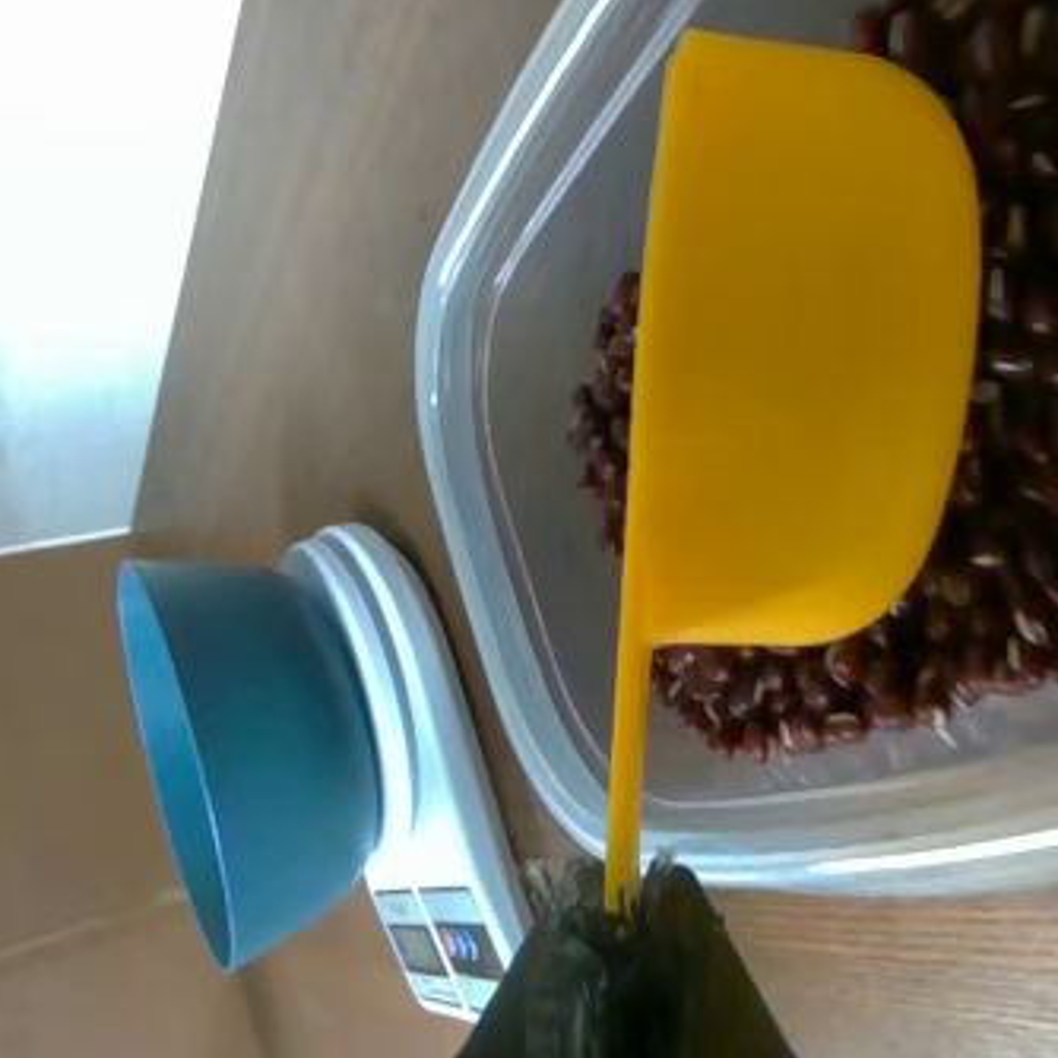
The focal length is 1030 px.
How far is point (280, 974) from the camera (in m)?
0.904
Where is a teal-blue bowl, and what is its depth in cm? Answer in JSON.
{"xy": [248, 692], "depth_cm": 36.0}
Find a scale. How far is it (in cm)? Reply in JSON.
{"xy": [438, 872], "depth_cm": 41.2}
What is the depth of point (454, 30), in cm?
32.5
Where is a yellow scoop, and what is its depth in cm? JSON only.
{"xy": [812, 226], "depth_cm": 9.7}
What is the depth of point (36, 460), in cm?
93.9
